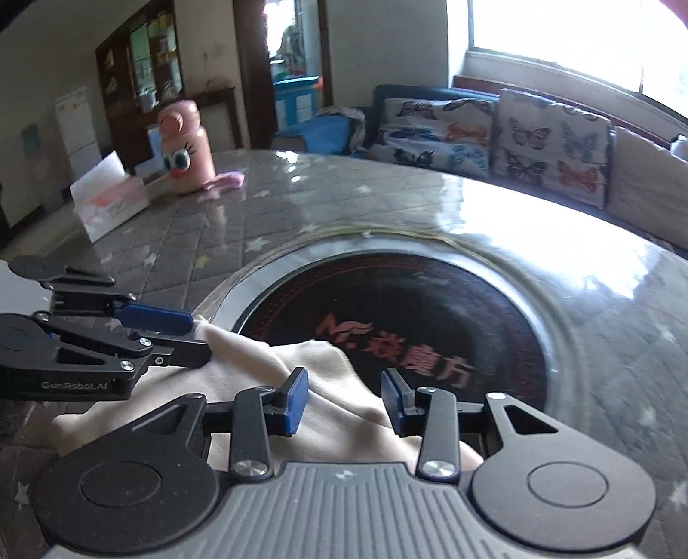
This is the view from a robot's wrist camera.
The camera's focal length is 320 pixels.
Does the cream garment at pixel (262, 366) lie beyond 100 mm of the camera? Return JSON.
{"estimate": true}

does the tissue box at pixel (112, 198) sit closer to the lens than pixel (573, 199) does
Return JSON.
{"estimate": true}

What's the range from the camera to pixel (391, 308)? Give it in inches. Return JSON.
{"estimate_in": 9.5}

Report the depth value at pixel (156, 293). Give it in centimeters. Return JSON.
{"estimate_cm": 26.8}

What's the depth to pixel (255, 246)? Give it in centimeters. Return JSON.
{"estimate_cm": 31.4}

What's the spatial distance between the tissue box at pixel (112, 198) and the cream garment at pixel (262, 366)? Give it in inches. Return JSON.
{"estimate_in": 16.0}

